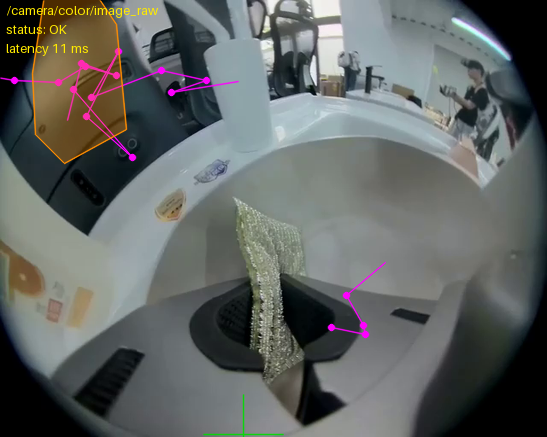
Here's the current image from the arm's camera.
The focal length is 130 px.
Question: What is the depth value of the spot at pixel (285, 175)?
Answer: The picture puts the spot at pixel (285, 175) at a depth of 13.6 centimetres.

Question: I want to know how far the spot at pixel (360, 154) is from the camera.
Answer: Looking through the camera, the spot at pixel (360, 154) is about 12.9 centimetres away.

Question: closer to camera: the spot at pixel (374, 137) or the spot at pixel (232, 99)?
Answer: Of the spot at pixel (374, 137) and the spot at pixel (232, 99), the one in front from the camera's view is the spot at pixel (232, 99).

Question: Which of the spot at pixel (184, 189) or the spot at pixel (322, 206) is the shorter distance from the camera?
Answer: Between the spot at pixel (184, 189) and the spot at pixel (322, 206), the one more in the foreground is the spot at pixel (184, 189).

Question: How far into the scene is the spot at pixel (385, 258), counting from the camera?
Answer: The spot at pixel (385, 258) lies at roughly 11.5 centimetres from the camera.

